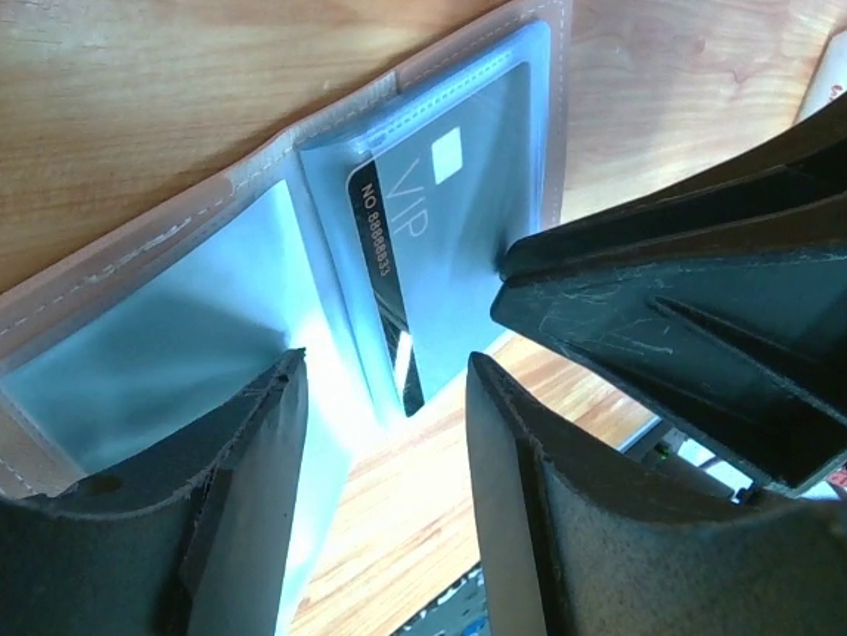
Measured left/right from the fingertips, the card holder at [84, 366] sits 5.1 cm left.
